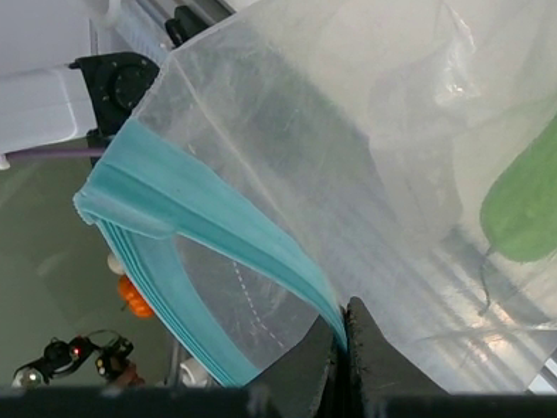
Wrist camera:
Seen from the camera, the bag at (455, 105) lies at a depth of 0.37m.
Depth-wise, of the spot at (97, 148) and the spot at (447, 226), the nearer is the spot at (447, 226).
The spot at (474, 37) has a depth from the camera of 0.35m.
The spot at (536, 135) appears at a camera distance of 0.33m.
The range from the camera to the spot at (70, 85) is 0.46m.
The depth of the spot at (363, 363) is 0.09m.
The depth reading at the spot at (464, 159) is 0.38m.
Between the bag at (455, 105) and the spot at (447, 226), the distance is 0.08m.
